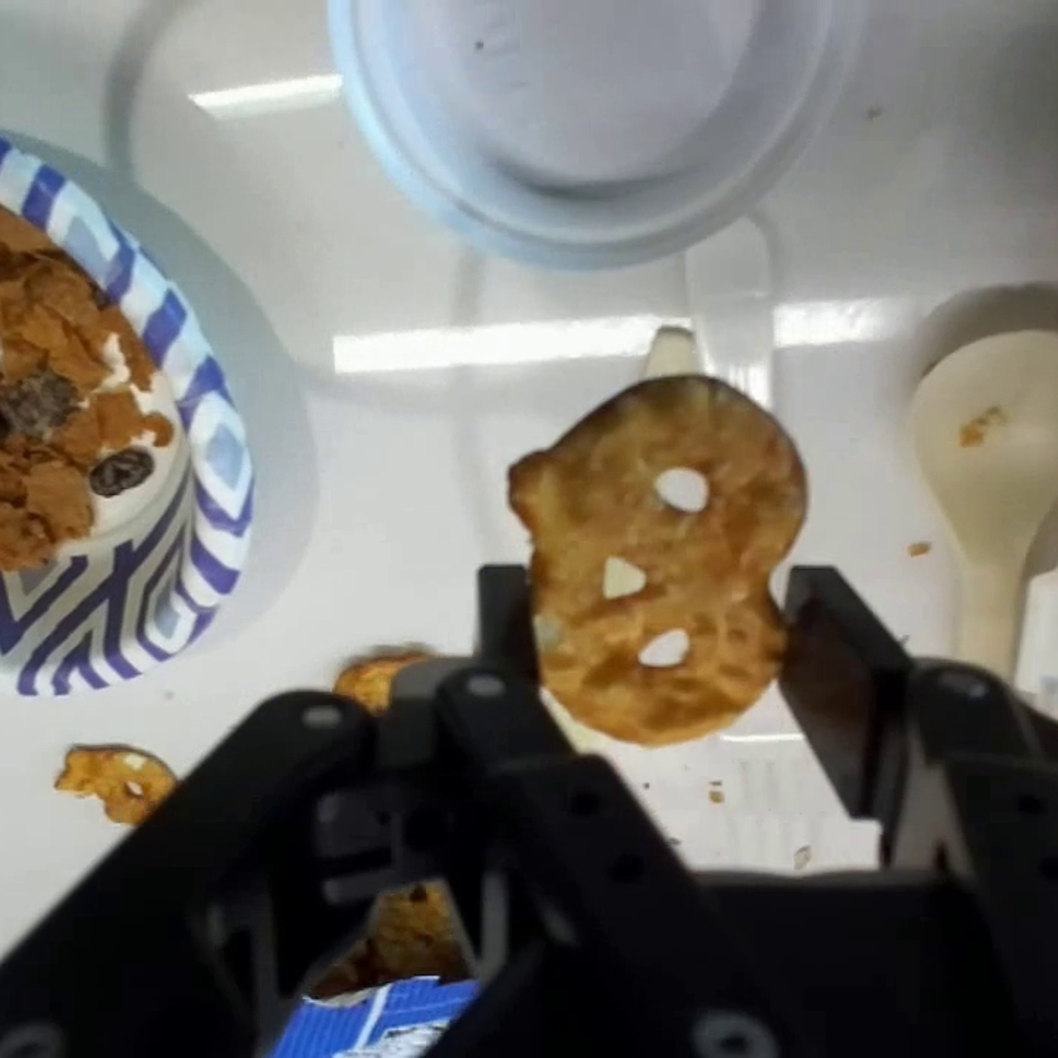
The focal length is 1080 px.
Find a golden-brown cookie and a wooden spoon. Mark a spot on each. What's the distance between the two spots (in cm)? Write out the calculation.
Golden-brown cookie: at (661, 506), depth ~ 15.7 cm
Wooden spoon: at (1001, 440), depth ~ 23.1 cm
Gap in the image plane ~ 8.8 cm
Depth gap = 23.1 - 15.7 = 7.4 cm
Distance = sqrt(gap in the image plane**2 + depth gap**2) = sqrt(8.8**2 + 7.4**2) = 11.5 cm
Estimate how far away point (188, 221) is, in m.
0.240
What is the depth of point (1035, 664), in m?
0.230
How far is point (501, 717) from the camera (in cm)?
12.0
